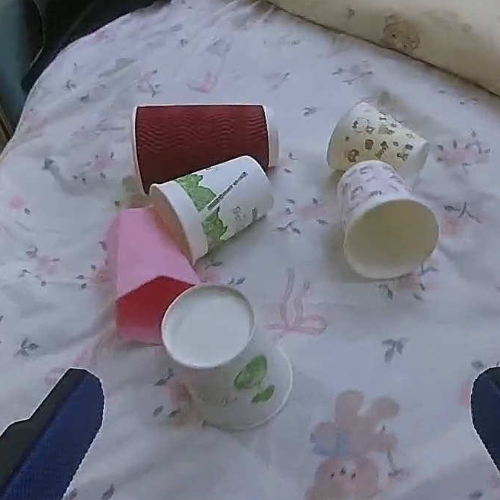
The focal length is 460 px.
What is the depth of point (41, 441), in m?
0.08
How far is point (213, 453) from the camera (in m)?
0.26
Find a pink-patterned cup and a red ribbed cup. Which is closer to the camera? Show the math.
Pink-patterned cup: pixel (393, 230), depth ≈ 30.9 cm
Red ribbed cup: pixel (175, 139), depth ≈ 37.9 cm
Compare the depths: 30.9 < 37.9
Answer: pink-patterned cup
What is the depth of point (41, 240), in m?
0.41
